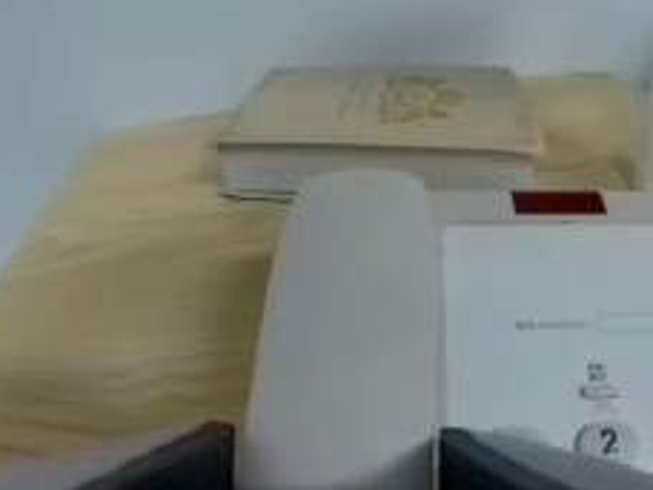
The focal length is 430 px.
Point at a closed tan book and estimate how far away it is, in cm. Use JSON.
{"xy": [382, 124], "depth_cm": 29.0}
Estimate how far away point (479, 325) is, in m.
0.144
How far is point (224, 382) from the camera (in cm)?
20.6
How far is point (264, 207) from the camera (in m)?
0.312
